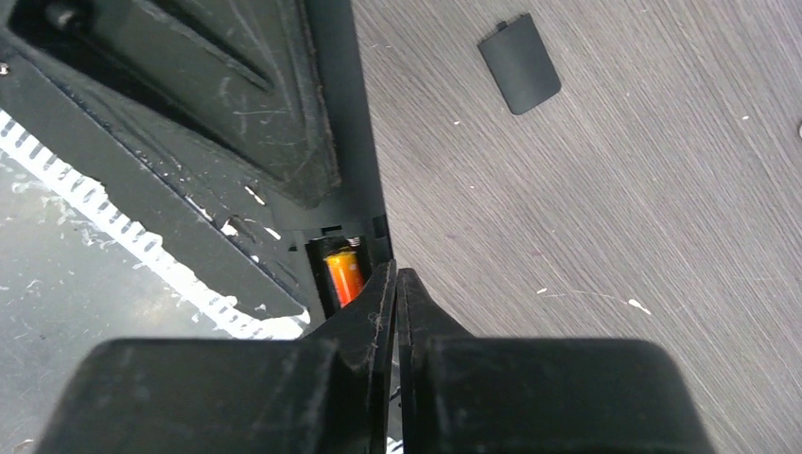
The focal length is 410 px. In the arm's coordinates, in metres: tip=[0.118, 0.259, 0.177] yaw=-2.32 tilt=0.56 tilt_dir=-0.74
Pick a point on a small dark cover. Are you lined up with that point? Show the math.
Small dark cover: pixel (514, 49)
Where the gripper would land: (400, 180)
Error right in the image ≈ 0.075 m
Error up in the image ≈ 0.091 m
Image right, in the arm's axes = (cos(yaw), sin(yaw)) = (cos(-2.32), sin(-2.32)) = (-0.681, -0.732)
Image up, in the arm's axes = (-sin(yaw), cos(yaw)) = (0.732, -0.681)
Move = error right × image right + error up × image up = 0.075 × (-0.681, -0.732) + 0.091 × (0.732, -0.681) = (0.016, -0.117) m
Target = tip + move = (0.118, 0.259) + (0.016, -0.117) = (0.134, 0.142) m
Length of the move = √(0.016² + (-0.117)²) = 0.118 m
Lined up (within 0.02 m)? 0.118 ≥ 0.02, so no
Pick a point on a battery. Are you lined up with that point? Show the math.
Battery: pixel (340, 262)
Where the gripper would land: (400, 180)
Error right in the image ≈ -0.020 m
Error up in the image ≈ 0.005 m, after correcting for the viewing angle (in raw pixels, the point is below the landing spot)
Image right, in the arm's axes = (cos(yaw), sin(yaw)) = (cos(-2.32), sin(-2.32)) = (-0.681, -0.732)
Image up, in the arm's axes = (-sin(yaw), cos(yaw)) = (0.732, -0.681)
Move = error right × image right + error up × image up = -0.020 × (-0.681, -0.732) + 0.005 × (0.732, -0.681) = (0.017, 0.011) m
Target = tip + move = (0.118, 0.259) + (0.017, 0.011) = (0.135, 0.270) m
Length of the move = √(0.017² + 0.011²) = 0.02025 m
Lined up (within 0.02 m)? 0.02025 ≥ 0.02, so no
